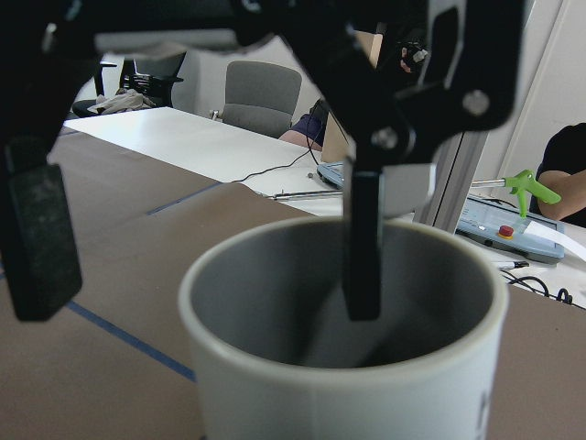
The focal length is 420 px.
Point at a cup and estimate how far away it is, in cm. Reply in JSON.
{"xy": [287, 370], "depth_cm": 8.6}
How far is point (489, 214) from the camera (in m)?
1.064
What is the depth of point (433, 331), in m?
0.138
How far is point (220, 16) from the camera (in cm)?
9.5
